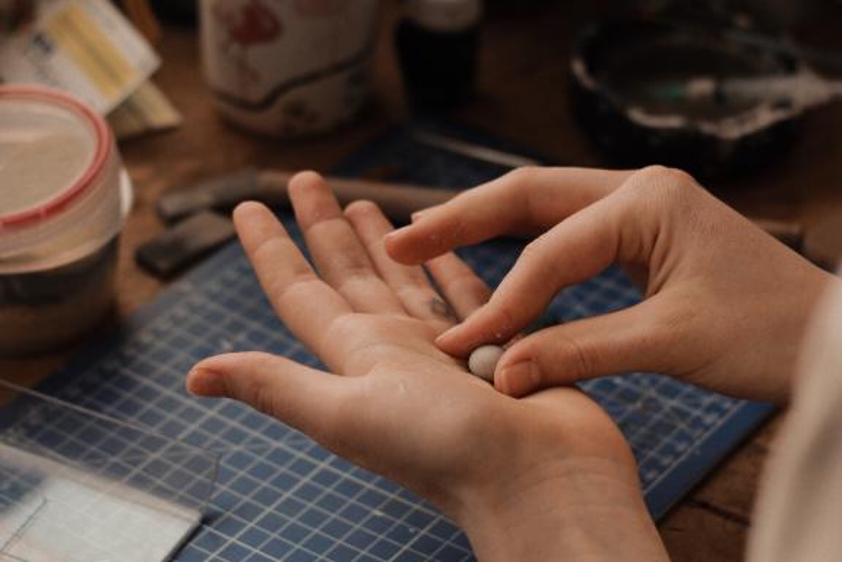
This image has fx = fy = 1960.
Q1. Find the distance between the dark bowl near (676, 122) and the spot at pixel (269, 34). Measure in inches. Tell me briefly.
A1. It's about 8.9 inches.

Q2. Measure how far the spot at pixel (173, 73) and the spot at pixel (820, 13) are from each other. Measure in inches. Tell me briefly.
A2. roughly 16.1 inches

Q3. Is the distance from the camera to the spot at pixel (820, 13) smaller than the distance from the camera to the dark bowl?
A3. no

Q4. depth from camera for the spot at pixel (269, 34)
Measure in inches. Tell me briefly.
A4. I'd estimate 42.4 inches.

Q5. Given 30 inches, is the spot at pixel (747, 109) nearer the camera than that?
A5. no

